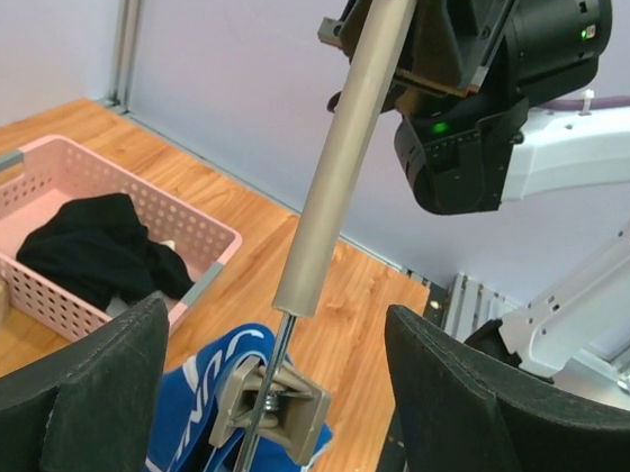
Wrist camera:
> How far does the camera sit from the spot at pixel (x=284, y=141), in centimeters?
88 centimeters
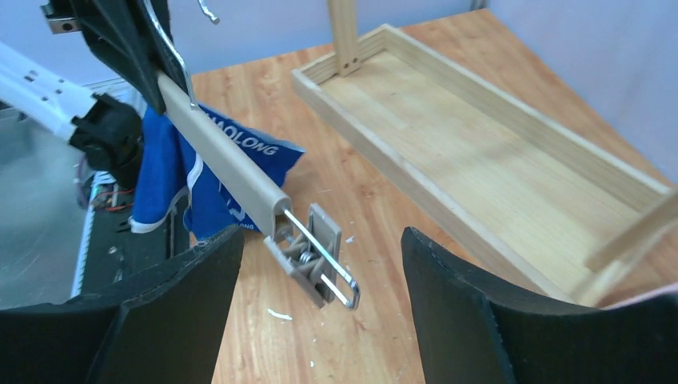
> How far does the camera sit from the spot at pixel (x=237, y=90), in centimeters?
70 centimeters
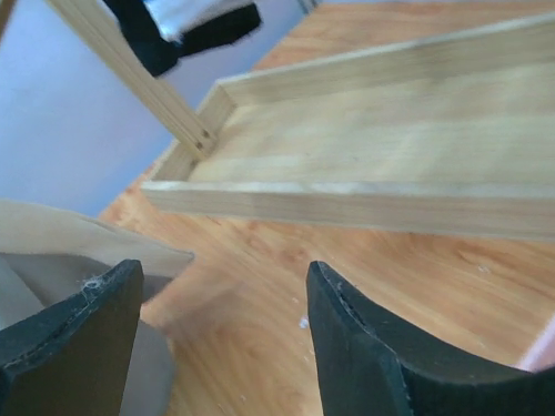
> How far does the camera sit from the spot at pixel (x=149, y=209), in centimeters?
72 centimeters
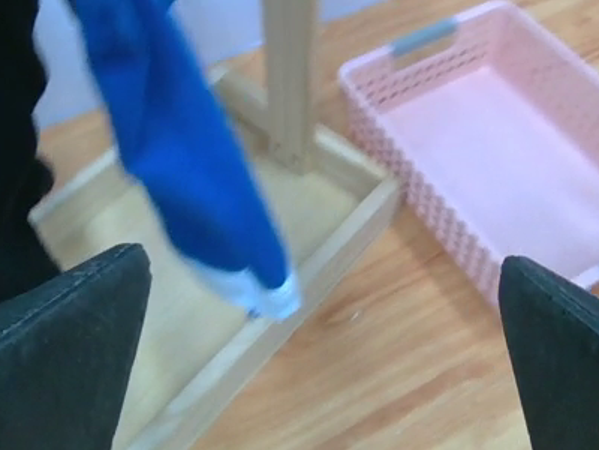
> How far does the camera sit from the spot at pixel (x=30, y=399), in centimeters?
10 centimeters
